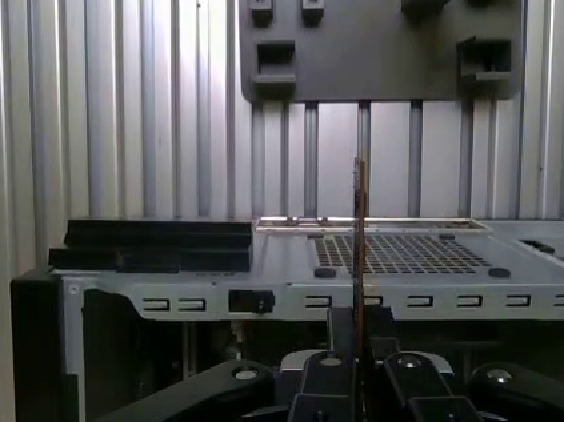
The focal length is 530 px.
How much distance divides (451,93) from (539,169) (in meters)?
0.091

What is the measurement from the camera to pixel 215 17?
374 mm

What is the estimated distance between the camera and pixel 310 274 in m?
0.242

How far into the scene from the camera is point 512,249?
0.954 feet

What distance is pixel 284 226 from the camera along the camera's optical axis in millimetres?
357

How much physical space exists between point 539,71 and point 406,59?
10.3 centimetres

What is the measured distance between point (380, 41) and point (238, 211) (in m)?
0.161

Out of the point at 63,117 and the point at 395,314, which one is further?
the point at 63,117

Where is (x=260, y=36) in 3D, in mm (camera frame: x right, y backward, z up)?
(-15, -365, 123)

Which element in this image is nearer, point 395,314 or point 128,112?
point 395,314

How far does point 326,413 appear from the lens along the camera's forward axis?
98mm

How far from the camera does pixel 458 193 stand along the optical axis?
0.390 metres

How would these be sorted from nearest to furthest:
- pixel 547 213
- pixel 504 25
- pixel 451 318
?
pixel 451 318 < pixel 504 25 < pixel 547 213

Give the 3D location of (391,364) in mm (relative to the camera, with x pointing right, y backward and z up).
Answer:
(25, -123, -35)

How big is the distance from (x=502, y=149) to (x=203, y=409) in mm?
344

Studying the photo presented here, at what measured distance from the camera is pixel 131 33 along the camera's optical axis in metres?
0.376

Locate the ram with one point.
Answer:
(359, 236)

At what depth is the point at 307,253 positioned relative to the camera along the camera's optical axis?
28.4 cm
